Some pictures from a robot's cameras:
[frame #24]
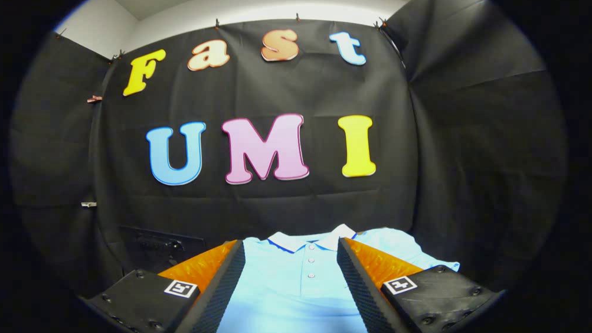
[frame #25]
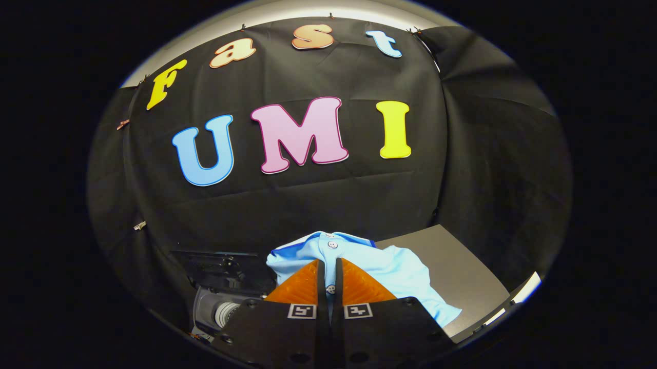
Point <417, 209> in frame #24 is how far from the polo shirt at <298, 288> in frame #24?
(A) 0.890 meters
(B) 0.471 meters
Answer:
(A)
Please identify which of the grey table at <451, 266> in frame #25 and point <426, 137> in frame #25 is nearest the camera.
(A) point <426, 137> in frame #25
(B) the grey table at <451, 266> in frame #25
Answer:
(B)
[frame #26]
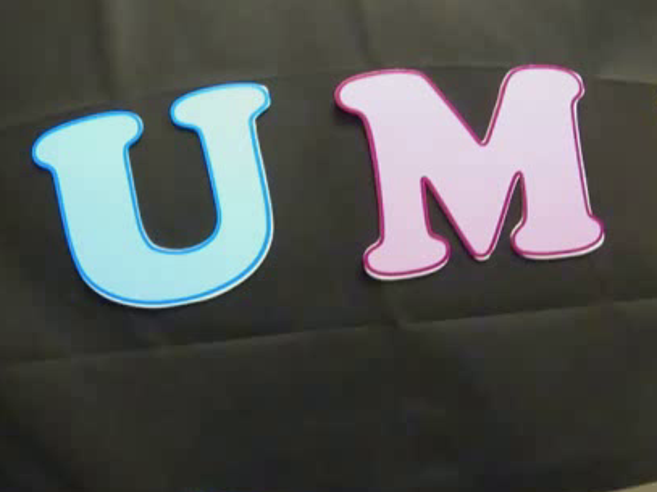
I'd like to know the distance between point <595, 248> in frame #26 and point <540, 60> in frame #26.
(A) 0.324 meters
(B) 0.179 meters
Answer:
(A)
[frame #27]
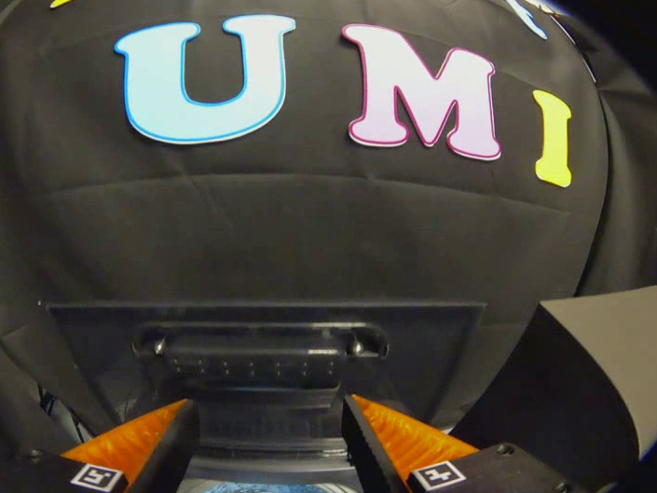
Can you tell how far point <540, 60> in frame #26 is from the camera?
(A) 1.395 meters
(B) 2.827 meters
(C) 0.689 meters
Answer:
(C)
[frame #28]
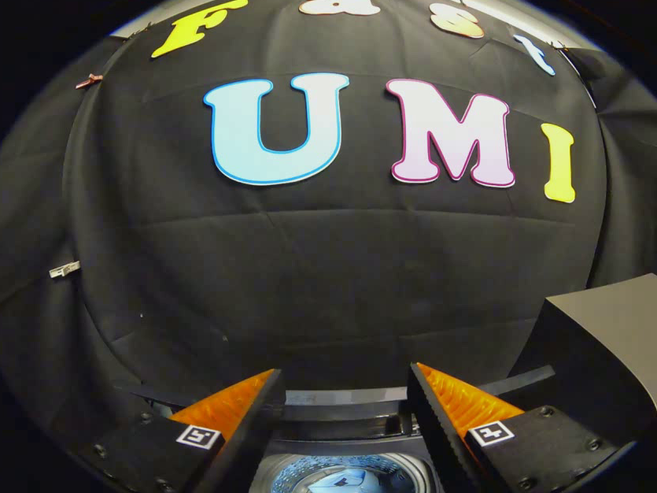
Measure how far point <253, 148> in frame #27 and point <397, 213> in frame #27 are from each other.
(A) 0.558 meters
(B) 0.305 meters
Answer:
(B)
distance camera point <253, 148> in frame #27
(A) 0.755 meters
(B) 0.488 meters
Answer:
(B)
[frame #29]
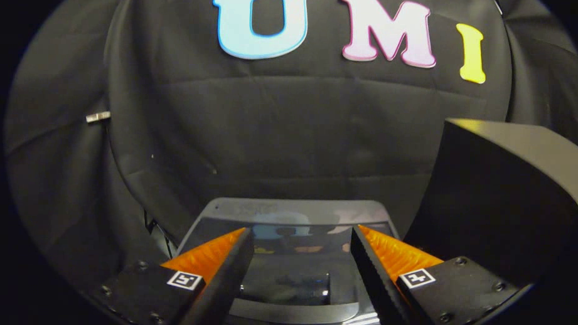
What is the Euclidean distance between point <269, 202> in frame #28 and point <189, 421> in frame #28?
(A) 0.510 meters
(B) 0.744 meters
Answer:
(A)
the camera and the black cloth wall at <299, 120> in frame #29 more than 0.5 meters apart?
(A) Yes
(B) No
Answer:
(A)
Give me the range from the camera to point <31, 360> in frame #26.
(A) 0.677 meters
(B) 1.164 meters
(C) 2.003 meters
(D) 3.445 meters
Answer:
(A)
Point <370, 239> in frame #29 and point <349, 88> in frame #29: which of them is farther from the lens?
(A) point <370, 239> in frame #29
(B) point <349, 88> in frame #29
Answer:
(B)
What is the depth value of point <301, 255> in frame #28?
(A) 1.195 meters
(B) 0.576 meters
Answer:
(B)
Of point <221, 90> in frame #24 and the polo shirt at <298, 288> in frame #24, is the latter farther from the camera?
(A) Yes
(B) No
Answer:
(B)
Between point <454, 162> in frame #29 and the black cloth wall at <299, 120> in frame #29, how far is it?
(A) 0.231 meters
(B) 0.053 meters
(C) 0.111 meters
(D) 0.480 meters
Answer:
(D)
